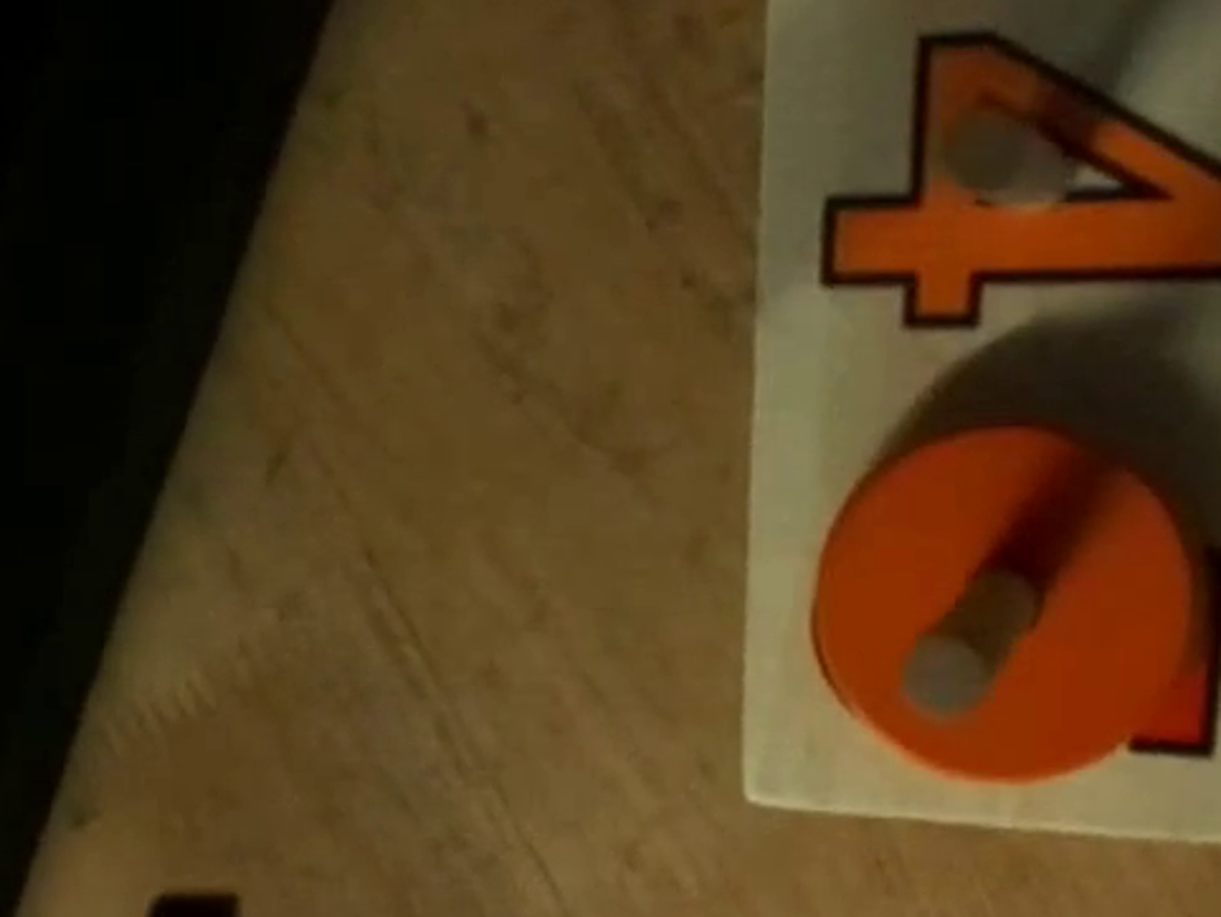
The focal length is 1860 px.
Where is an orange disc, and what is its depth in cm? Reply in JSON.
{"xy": [1001, 502], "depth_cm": 18.5}
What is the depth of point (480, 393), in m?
0.223
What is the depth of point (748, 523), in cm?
21.4
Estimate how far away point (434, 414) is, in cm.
22.6
